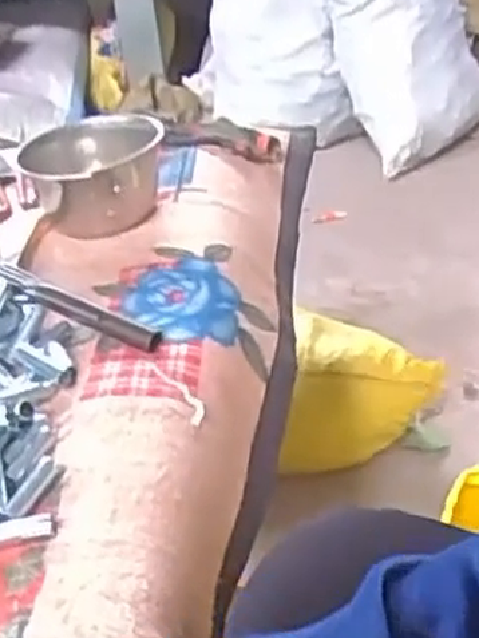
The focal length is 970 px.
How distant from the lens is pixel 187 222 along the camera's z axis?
2.638 ft

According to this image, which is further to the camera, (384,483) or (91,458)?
(384,483)

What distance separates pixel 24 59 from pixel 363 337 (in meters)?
1.443

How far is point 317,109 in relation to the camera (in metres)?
2.376

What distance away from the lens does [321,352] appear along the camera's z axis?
1.385 meters

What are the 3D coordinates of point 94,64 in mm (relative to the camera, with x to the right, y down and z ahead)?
(-371, -640, 2545)

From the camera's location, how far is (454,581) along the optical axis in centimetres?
31.1

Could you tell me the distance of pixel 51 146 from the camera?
83.3 centimetres

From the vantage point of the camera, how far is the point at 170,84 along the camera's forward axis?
254.0 cm

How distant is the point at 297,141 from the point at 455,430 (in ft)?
1.824

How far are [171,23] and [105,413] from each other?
1.978 m

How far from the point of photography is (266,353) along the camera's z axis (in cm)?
70.6

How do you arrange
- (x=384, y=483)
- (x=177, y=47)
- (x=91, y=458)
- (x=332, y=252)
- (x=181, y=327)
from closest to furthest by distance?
(x=91, y=458)
(x=181, y=327)
(x=384, y=483)
(x=332, y=252)
(x=177, y=47)

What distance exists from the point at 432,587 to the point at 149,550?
191 mm

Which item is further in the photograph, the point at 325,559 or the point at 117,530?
the point at 117,530

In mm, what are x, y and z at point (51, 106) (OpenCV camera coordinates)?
(-477, -533, 2517)

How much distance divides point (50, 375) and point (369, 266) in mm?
1382

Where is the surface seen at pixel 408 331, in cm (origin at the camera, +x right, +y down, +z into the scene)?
(29.4, 2.3, 172.0)

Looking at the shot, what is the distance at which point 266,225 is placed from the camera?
84.8cm

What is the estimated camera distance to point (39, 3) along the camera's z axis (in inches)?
93.13

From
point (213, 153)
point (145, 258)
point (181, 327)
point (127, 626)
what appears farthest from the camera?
point (213, 153)

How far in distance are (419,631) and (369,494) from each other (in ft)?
3.386
